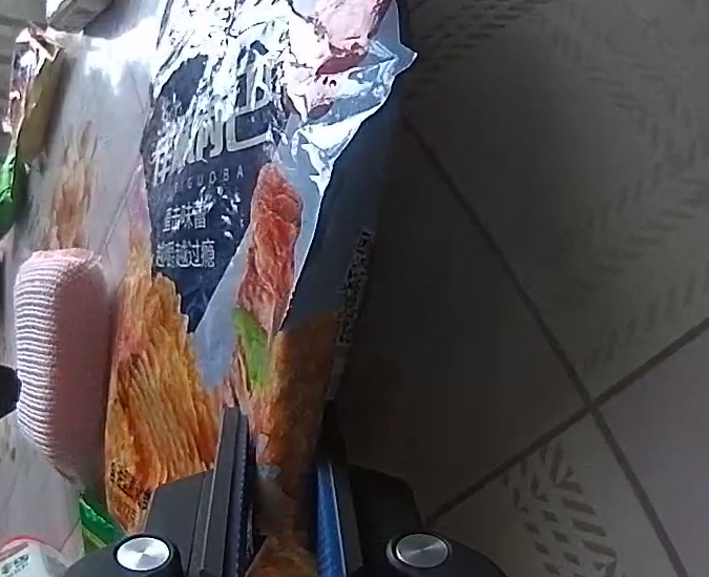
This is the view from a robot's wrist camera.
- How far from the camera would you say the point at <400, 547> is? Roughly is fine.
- 8 cm.
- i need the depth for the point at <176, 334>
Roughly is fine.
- 15 cm.
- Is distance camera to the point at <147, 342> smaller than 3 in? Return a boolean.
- False
